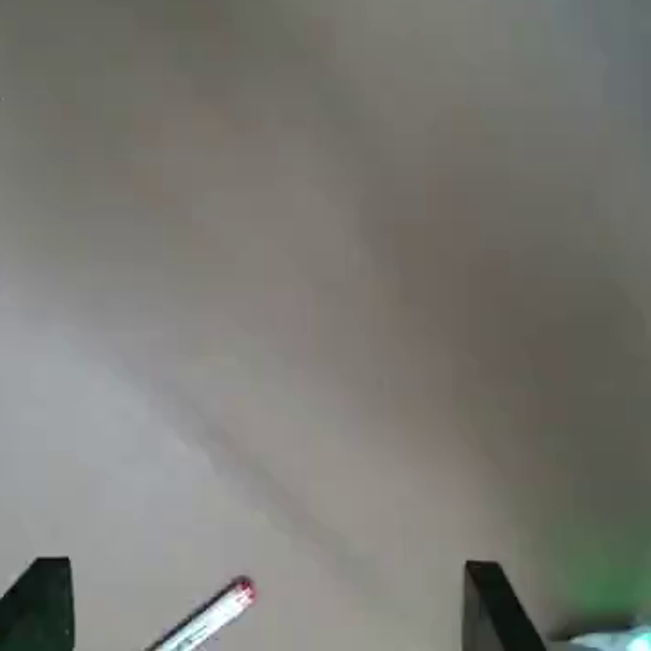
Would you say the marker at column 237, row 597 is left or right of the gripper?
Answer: left
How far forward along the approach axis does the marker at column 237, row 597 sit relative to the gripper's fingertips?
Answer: 31.1 cm
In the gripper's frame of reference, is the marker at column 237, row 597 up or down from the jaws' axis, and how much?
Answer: 16.5 cm down
